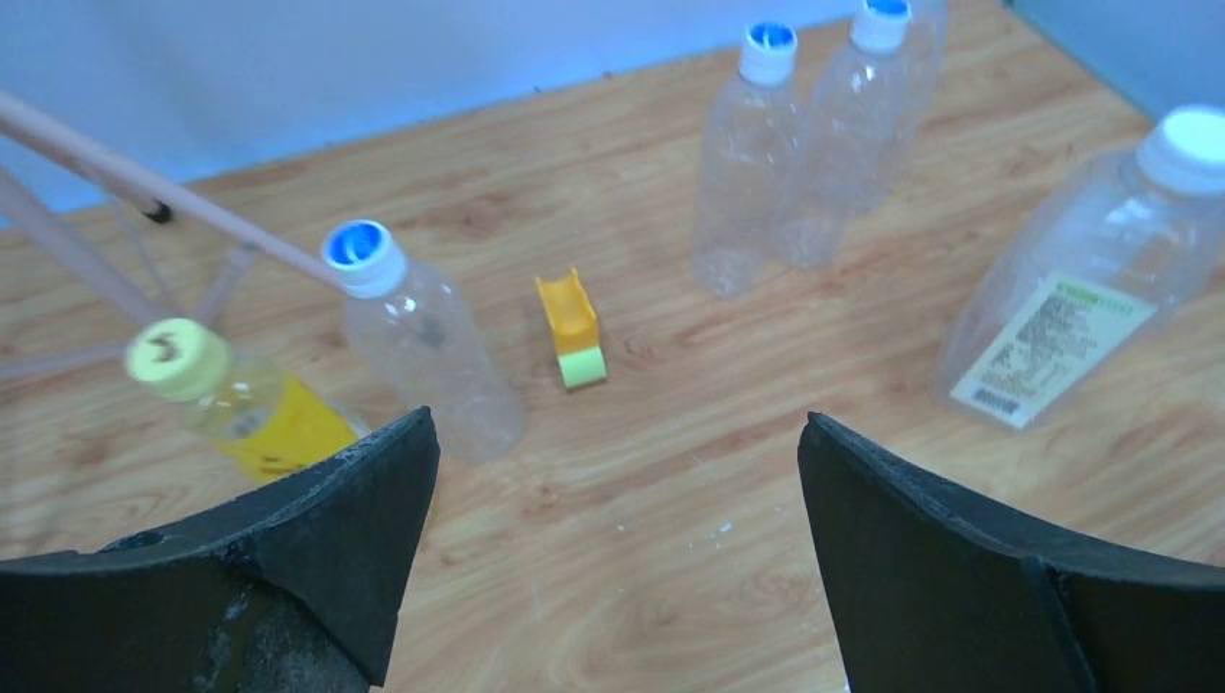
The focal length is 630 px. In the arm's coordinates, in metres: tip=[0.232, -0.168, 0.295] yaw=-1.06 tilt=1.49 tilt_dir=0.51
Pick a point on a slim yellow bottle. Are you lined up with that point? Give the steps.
Slim yellow bottle: pixel (267, 420)
Spot straight below the gripper: (630, 639)
Error right in the picture ≈ -0.157 m
Error up in the picture ≈ 0.058 m
Picture right, in the arm's axes = (cos(yaw), sin(yaw)) = (cos(-1.06), sin(-1.06)) = (0.489, -0.872)
Picture up, in the arm's axes = (-sin(yaw), cos(yaw)) = (0.872, 0.489)
Move = error right × picture right + error up × picture up = -0.157 × (0.489, -0.872) + 0.058 × (0.872, 0.489) = (-0.026, 0.165) m
Goal = tip + move = (0.232, -0.168) + (-0.026, 0.165) = (0.206, -0.003) m
Distance to move = √((-0.026)² + 0.165²) = 0.167 m
Lined up (within 0.02 m)? 0.167 ≥ 0.02, so no
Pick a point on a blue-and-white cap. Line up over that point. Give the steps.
Blue-and-white cap: pixel (358, 251)
Spot straight below the gripper: (630, 639)
Error right in the picture ≈ -0.119 m
Error up in the picture ≈ 0.124 m
Picture right, in the arm's axes = (cos(yaw), sin(yaw)) = (cos(-1.06), sin(-1.06)) = (0.489, -0.872)
Picture up, in the arm's axes = (-sin(yaw), cos(yaw)) = (0.872, 0.489)
Move = error right × picture right + error up × picture up = -0.119 × (0.489, -0.872) + 0.124 × (0.872, 0.489) = (0.050, 0.164) m
Goal = tip + move = (0.232, -0.168) + (0.050, 0.164) = (0.282, -0.004) m
Distance to move = √(0.050² + 0.164²) = 0.171 m
Lined up before the move (within 0.02 m)? 0.171 ≥ 0.02, so no
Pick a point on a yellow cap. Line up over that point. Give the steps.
Yellow cap: pixel (178, 355)
Spot straight below the gripper: (630, 639)
Error right in the picture ≈ -0.171 m
Error up in the picture ≈ 0.063 m
Picture right, in the arm's axes = (cos(yaw), sin(yaw)) = (cos(-1.06), sin(-1.06)) = (0.489, -0.872)
Picture up, in the arm's axes = (-sin(yaw), cos(yaw)) = (0.872, 0.489)
Move = error right × picture right + error up × picture up = -0.171 × (0.489, -0.872) + 0.063 × (0.872, 0.489) = (-0.029, 0.180) m
Goal = tip + move = (0.232, -0.168) + (-0.029, 0.180) = (0.203, 0.012) m
Distance to move = √((-0.029)² + 0.180²) = 0.182 m
Lined up before the move (within 0.02 m)? 0.182 ≥ 0.02, so no
